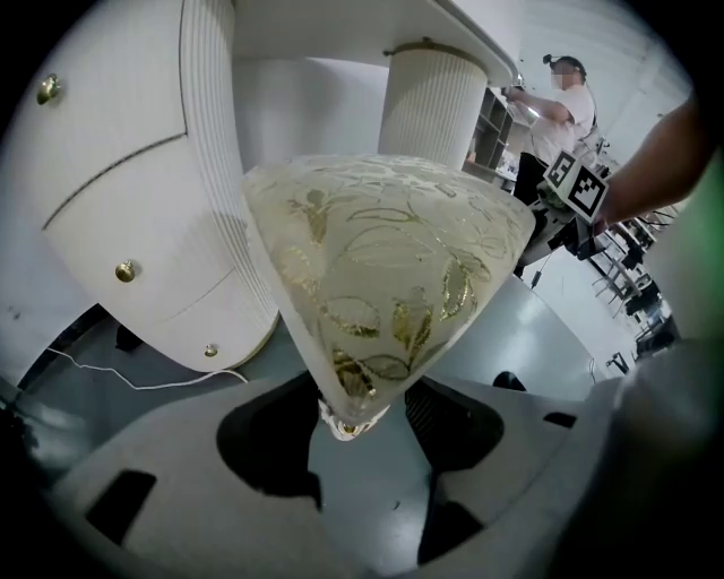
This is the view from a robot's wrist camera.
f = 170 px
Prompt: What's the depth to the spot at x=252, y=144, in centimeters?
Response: It's 26.0 cm away.

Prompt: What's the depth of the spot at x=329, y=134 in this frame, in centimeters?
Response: That's 34.1 cm.

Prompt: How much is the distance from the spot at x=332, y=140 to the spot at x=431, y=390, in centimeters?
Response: ~52.9 cm

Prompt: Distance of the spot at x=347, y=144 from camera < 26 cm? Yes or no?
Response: no

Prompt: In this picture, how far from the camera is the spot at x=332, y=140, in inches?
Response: About 14.1 in.

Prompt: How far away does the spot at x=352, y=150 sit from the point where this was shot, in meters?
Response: Looks like 0.410 m.

